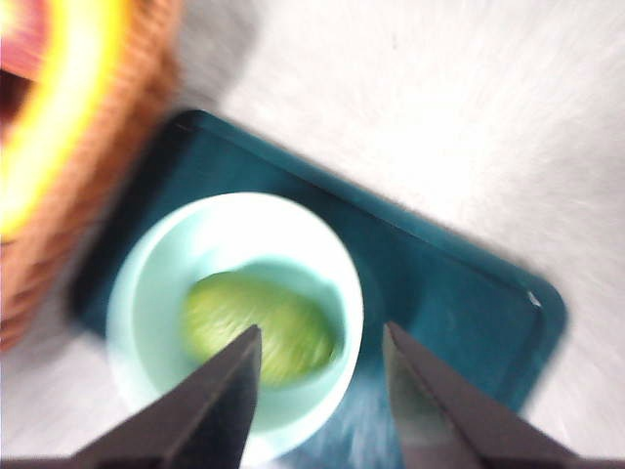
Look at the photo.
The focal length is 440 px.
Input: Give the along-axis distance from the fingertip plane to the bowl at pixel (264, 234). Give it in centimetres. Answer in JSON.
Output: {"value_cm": 12.0}
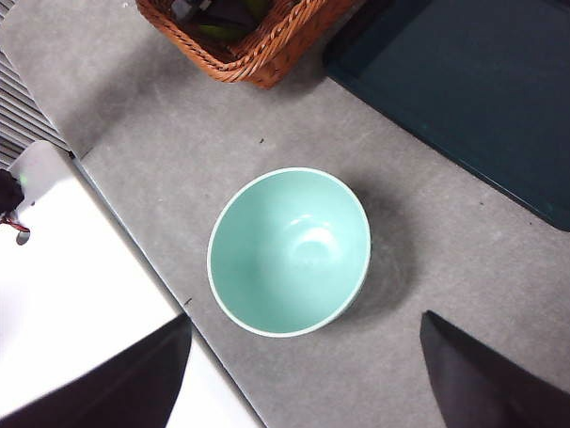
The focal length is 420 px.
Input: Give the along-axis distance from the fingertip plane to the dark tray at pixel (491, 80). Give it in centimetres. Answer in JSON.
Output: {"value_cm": 25.3}
